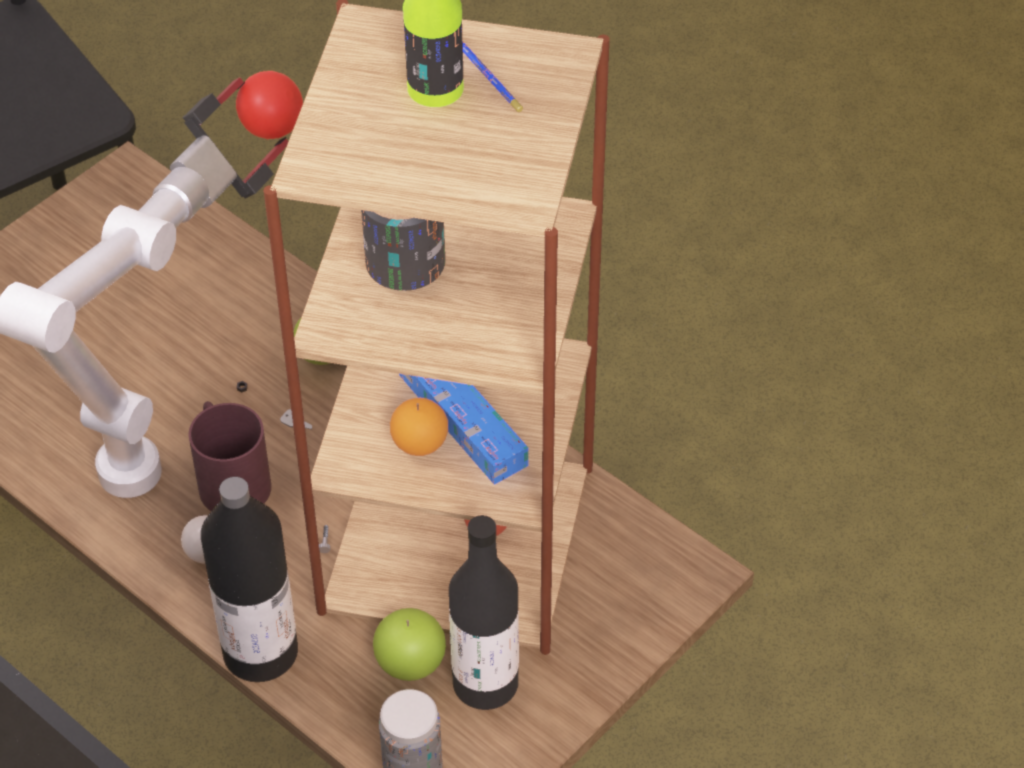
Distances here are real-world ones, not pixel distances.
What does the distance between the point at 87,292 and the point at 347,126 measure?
45.8 cm

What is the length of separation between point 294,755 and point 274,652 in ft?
3.284

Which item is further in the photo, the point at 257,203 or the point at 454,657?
the point at 257,203

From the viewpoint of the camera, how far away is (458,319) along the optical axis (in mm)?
2305

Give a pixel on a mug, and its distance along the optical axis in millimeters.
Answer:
(224, 443), 2754 millimeters

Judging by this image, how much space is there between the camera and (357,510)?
107.29 inches

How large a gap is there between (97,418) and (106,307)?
13.33 inches

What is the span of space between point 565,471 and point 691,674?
93.4 cm

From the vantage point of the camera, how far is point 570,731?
2.537m

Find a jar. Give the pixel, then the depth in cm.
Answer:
(410, 731), 236.6 cm

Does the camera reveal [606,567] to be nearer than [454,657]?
No

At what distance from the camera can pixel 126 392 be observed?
2.666 metres

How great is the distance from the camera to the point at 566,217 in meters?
2.398

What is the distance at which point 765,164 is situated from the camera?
4.332 metres

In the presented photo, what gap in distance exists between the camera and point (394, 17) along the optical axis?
225.6cm

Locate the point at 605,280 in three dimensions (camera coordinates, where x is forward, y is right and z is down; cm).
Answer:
(414.1, 17.2, -19.1)

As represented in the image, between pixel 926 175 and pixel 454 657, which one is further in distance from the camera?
pixel 926 175

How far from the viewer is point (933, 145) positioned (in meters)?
4.364

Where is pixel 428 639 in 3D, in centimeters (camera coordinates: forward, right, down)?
(253.4, -9.4, 28.8)
